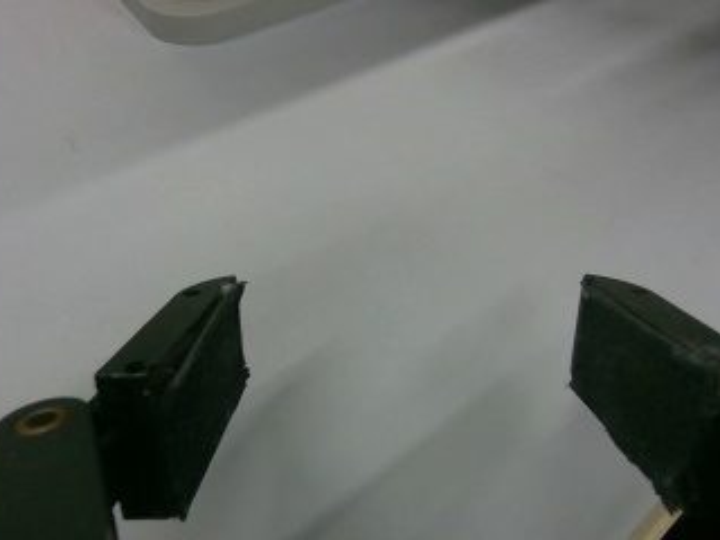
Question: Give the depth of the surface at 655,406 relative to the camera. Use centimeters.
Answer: Approximately 7.1 cm.

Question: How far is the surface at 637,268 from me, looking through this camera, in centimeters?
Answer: Approximately 14.1 cm.

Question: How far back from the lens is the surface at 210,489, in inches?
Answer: Approximately 4.1 in.

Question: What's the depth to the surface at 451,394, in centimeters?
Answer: Approximately 11.7 cm.

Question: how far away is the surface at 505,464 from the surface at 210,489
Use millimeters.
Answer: Approximately 64 mm.

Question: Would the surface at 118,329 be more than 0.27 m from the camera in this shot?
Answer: No.

